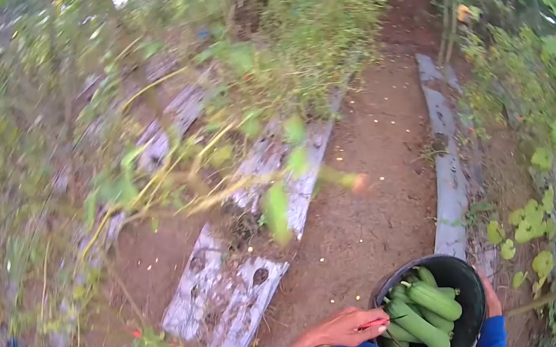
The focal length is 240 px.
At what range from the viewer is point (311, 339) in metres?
0.340

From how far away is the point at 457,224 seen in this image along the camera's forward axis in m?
1.289

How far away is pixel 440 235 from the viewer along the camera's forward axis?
127.9cm

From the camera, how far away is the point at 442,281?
52.9cm

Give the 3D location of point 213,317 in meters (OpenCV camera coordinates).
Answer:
(-0.365, 0.807, 1.120)

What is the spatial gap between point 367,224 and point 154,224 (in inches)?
61.11

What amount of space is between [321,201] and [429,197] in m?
0.862

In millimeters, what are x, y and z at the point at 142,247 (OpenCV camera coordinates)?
(-1065, 569, 1577)

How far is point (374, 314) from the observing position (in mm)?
352

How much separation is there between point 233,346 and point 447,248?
1444 millimetres

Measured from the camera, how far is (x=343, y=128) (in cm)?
198.3

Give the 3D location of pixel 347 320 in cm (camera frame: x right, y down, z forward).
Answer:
(12.7, 26.1, 35.0)

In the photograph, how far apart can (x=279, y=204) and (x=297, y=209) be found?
12.5cm

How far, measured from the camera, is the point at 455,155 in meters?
1.664

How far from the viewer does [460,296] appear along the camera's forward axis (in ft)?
1.467

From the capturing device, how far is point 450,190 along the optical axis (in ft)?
4.693
